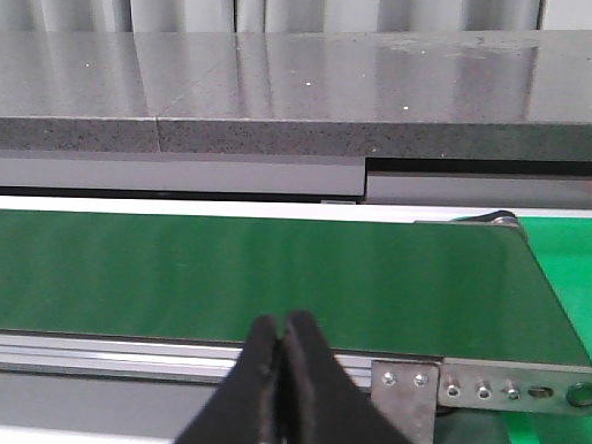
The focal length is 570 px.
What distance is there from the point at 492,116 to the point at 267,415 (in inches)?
22.06

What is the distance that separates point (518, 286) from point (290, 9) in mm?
982

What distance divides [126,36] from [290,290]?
880 millimetres

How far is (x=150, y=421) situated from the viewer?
35.1 cm

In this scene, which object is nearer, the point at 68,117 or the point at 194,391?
the point at 194,391

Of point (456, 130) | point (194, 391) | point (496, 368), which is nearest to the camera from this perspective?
point (496, 368)

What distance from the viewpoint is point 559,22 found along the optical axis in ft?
3.627

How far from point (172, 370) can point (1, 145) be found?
43.1 centimetres

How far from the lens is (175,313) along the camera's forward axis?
0.329m

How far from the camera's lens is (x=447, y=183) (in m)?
0.613

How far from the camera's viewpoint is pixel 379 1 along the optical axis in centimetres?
118.2

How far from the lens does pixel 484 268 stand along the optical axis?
371 millimetres

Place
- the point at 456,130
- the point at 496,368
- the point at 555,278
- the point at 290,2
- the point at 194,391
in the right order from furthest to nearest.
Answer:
the point at 290,2, the point at 456,130, the point at 555,278, the point at 194,391, the point at 496,368

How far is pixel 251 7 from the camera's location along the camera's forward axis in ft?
3.900

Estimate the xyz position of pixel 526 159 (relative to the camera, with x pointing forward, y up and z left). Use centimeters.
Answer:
(57.3, 6.3, -22.9)

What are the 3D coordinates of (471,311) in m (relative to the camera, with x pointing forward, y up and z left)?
(0.330, -0.051, -0.100)

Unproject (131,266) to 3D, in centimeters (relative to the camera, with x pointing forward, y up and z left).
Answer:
(37.4, -2.9, 10.9)

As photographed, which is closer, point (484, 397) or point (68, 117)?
point (484, 397)

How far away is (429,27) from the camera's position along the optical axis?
1.212 m

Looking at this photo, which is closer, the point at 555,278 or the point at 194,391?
the point at 194,391

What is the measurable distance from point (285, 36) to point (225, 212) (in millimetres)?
553

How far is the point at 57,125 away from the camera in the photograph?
601mm

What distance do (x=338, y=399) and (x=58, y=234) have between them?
1.247 ft
